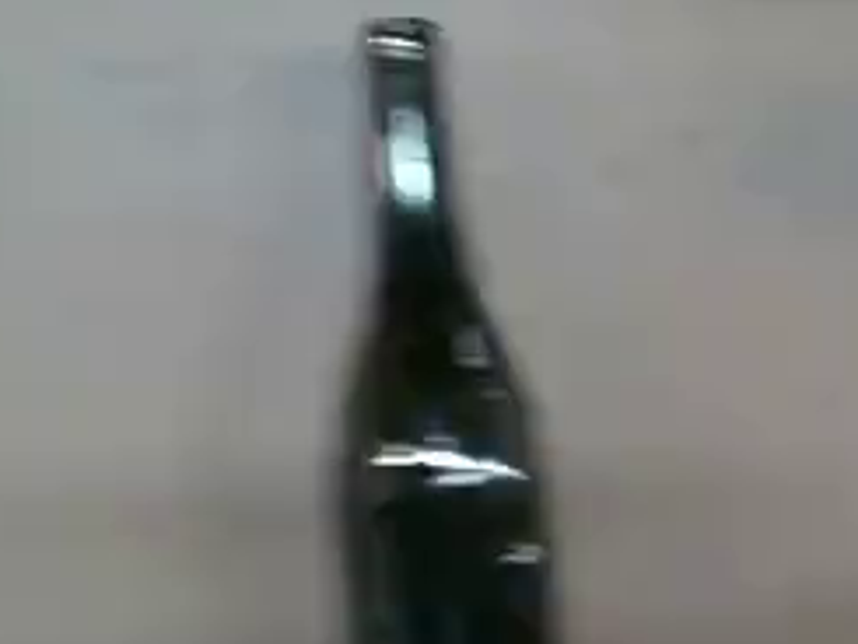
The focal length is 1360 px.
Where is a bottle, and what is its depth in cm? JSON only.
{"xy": [450, 547], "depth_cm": 51.3}
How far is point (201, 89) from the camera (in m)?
0.55
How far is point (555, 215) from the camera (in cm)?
57.5
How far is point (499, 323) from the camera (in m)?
0.58
